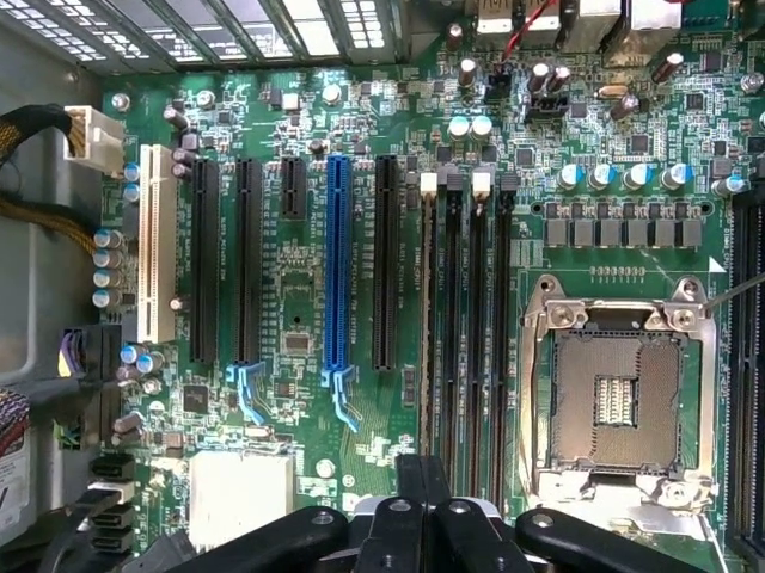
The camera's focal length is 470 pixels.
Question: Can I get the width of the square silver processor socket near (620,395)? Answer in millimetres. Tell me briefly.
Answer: Somewhere near 47mm.

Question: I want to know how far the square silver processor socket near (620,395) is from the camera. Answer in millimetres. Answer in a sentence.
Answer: It's roughly 193mm from the lens.

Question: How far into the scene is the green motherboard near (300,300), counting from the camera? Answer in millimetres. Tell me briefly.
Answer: 210mm or so.

